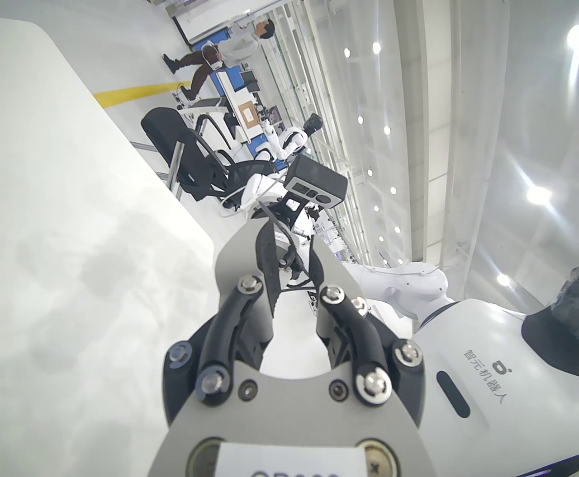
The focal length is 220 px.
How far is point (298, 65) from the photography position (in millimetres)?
5000

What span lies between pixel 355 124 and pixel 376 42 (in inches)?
76.57

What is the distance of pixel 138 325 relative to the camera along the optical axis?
1.029 feet

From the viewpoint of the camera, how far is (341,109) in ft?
17.338

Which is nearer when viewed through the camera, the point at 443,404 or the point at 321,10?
the point at 443,404

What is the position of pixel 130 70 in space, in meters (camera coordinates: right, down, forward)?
(-1.589, -1.620, 1.939)

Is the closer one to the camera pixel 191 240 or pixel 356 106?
pixel 191 240

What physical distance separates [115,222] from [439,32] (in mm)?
4093

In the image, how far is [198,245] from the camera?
582 mm

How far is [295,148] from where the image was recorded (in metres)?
2.473

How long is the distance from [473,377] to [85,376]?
0.517m

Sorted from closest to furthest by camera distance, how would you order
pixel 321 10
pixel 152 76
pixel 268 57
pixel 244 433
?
pixel 244 433
pixel 152 76
pixel 321 10
pixel 268 57

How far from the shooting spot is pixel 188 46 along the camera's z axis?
13.895 feet

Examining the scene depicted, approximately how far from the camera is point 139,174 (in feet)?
1.524

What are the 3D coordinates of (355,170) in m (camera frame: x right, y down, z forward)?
(1.658, -1.868, 5.914)

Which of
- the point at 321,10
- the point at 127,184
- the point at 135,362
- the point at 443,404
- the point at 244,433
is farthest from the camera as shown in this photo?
the point at 321,10

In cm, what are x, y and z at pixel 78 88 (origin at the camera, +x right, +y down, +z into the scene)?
(-42.1, -29.2, 38.3)

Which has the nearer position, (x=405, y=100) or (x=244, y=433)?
(x=244, y=433)

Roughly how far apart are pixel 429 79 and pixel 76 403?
4.238 metres

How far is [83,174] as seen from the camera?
0.324 metres

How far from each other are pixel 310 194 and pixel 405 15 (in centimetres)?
451.4

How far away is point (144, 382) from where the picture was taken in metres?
0.281

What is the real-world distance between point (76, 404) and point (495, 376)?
0.532 metres
